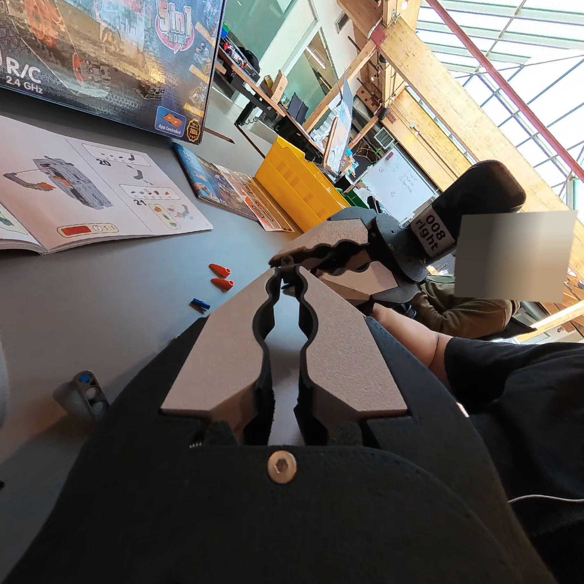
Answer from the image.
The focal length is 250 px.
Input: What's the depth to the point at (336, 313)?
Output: The point at (336, 313) sits about 0.10 m away.
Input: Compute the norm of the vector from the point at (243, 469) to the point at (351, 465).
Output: roughly 0.02 m
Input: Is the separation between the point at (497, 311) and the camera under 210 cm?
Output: yes
